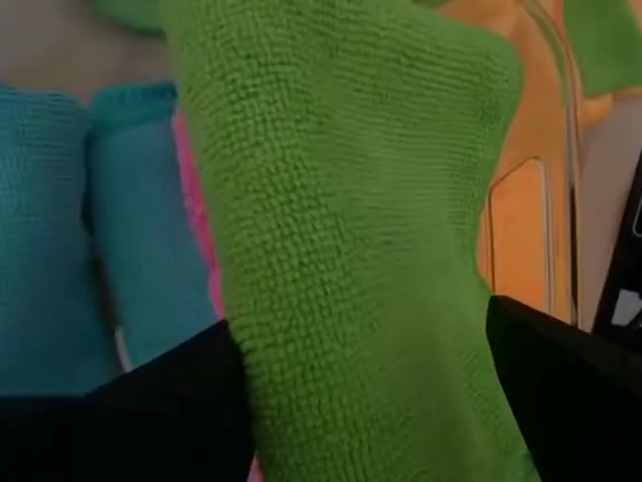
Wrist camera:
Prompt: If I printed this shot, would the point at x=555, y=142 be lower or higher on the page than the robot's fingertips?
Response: higher

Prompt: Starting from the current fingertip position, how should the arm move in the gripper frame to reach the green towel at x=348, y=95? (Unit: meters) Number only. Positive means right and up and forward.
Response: -0.011, 0.054, 0.011

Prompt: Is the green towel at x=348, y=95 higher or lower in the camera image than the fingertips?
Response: higher

